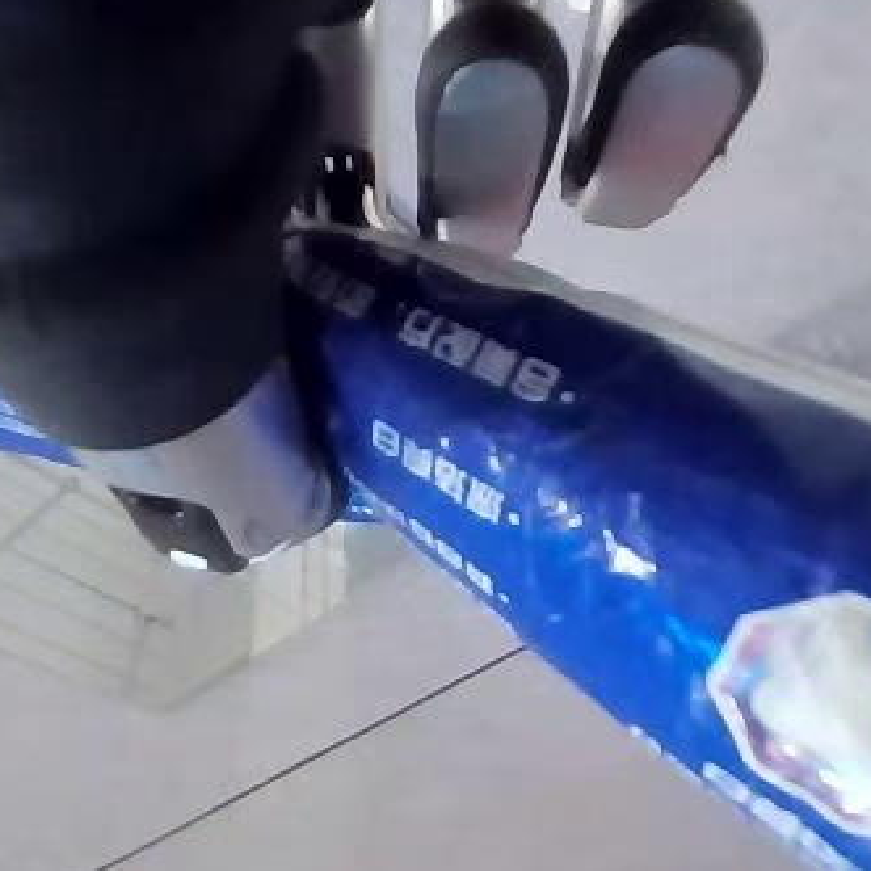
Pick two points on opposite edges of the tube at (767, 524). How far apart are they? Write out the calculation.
True span ≈ 4.2 cm
Opposite edges: (683, 768), (821, 369)
Span in the image = √((821 − 683)² + (768 − 369)²) = 422 px
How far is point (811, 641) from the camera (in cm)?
6.4
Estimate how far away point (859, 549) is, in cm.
6.1
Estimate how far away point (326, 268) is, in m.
0.095
